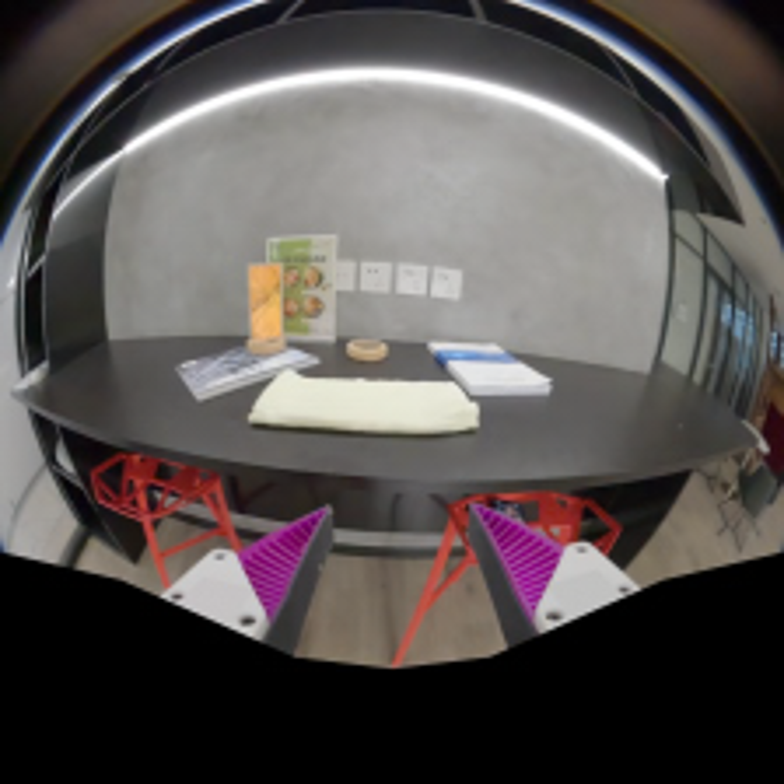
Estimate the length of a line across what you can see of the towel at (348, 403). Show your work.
True span ≈ 37.3 cm
Edge pixels: (261, 398), (478, 412)
Apparent span = √((478 − 261)² + (412 − 398)²) = 217 px
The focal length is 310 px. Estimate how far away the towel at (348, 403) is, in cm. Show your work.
Distance = focal length × true span / apparent span = 310 × 37.3 / 217 = 53.3 cm
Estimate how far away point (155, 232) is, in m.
0.743
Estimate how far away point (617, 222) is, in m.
0.712
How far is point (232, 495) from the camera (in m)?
1.297
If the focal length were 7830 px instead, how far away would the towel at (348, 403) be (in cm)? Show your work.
Distance = focal length × true span / apparent span = 7830 × 37.3 / 217 = 1345.9 cm
